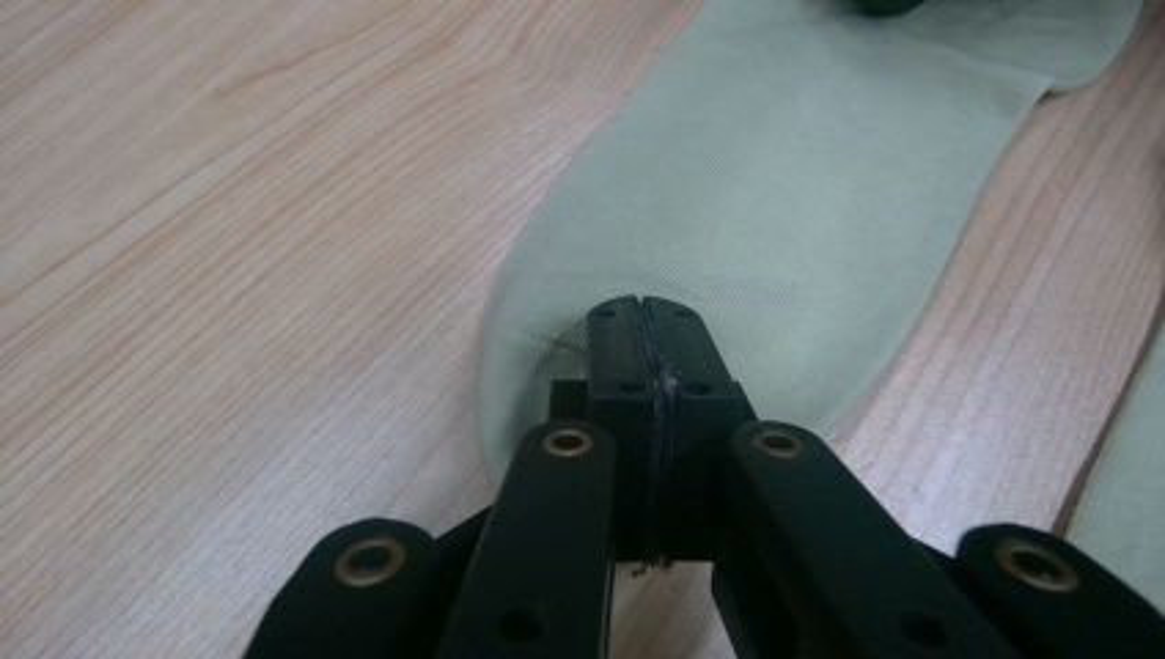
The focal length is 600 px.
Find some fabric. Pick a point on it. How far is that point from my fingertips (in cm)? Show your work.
Where the fingertips would meet: at (636, 363), depth ~ 11.2 cm
Fabric: at (798, 177), depth ~ 12.9 cm
Ahead = object depth - fingertip depth = 12.9 - 11.2 = 1.7 cm
Right of the fingertips ~ 3.7 cm
Down from the fingertips ~ -4.0 cm
Straight-line distance = sqrt(ahead**2 + right**2 + down**2) = sqrt(1.7**2 + 3.7**2 + (-4.0)**2) = 5.7 cm
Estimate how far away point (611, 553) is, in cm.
6.1
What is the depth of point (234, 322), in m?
0.12
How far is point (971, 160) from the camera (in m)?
0.13
